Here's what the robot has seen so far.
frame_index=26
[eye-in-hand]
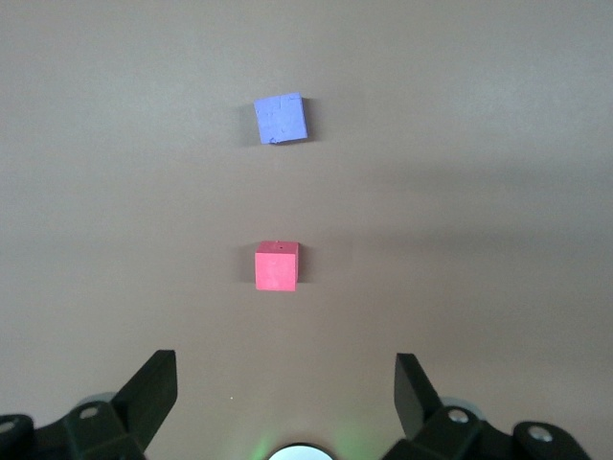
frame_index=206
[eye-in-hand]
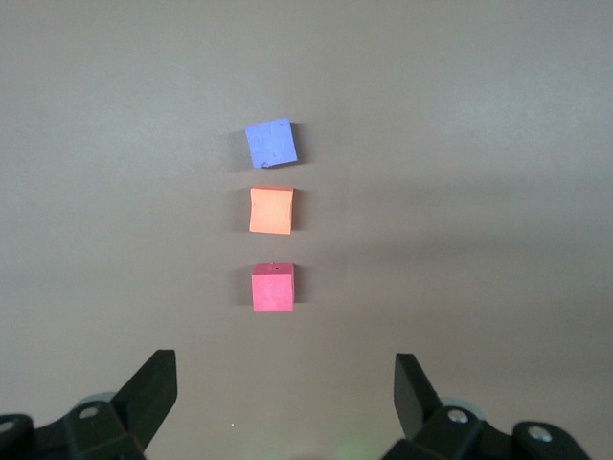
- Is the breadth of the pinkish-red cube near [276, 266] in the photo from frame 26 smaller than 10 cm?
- yes
